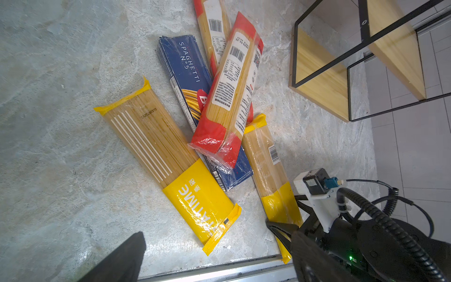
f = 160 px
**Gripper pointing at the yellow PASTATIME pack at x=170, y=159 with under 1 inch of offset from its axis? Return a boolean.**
false

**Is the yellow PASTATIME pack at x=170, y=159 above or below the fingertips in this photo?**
above

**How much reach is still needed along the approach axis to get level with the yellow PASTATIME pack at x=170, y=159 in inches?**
5.7 inches

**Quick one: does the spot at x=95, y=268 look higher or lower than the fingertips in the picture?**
lower

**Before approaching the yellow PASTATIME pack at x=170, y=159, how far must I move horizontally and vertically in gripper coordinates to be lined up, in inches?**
left 3.0 inches and down 1.5 inches

